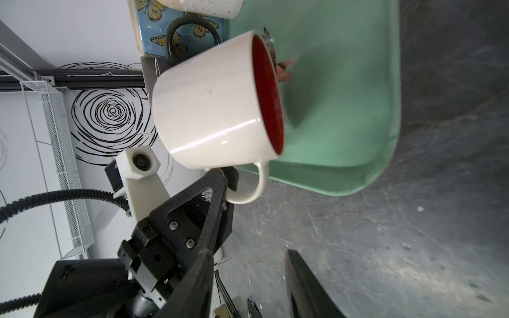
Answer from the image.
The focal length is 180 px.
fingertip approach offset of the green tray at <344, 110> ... 5.8 centimetres
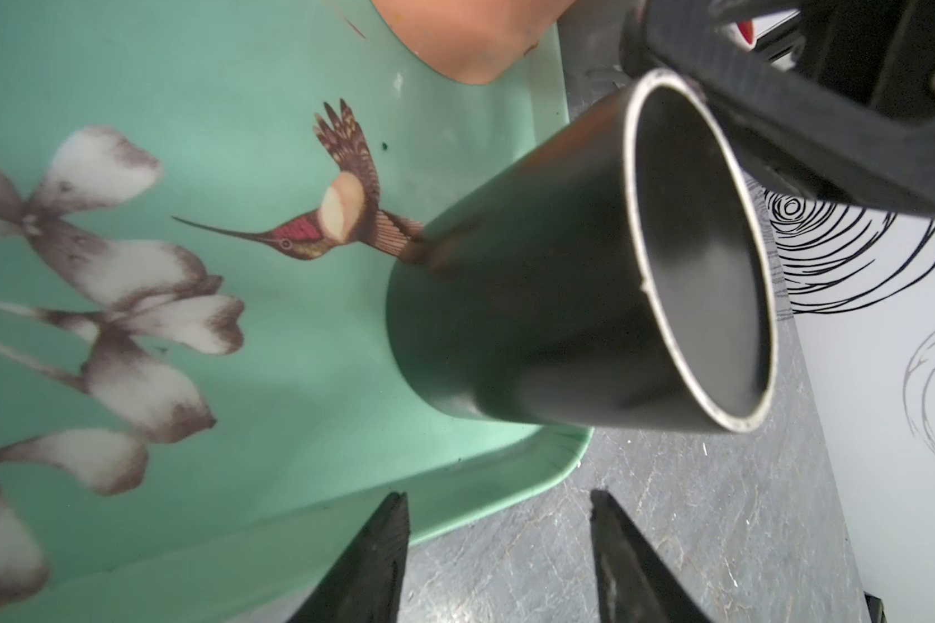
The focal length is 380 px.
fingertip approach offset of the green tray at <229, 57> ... 7.3 centimetres
